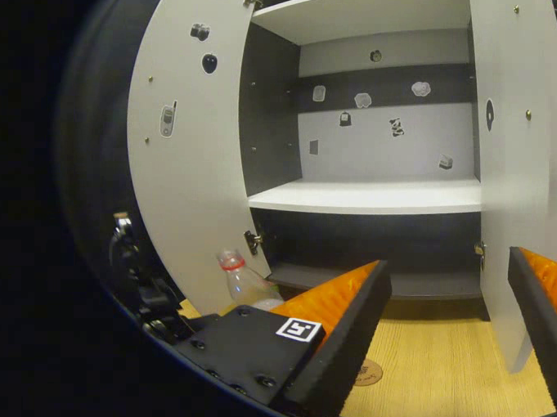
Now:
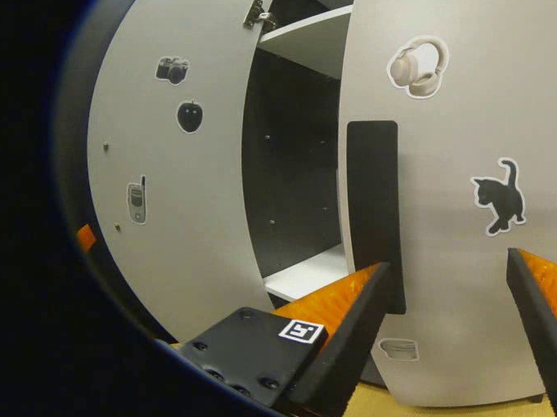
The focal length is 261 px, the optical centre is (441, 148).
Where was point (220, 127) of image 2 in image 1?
[227, 73]
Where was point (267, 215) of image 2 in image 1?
[251, 145]
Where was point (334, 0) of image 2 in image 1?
out of view
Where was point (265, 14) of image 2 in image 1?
out of view
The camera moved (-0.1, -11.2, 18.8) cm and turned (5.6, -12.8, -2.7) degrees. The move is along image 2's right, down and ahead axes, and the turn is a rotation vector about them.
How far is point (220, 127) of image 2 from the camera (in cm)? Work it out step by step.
In image 1: (227, 73)
Lens distortion: too large to triangulate
Depth ≈ 28.2 cm
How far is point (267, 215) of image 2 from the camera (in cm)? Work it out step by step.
In image 1: (251, 145)
Lens distortion: too large to triangulate
Depth ≈ 38.4 cm
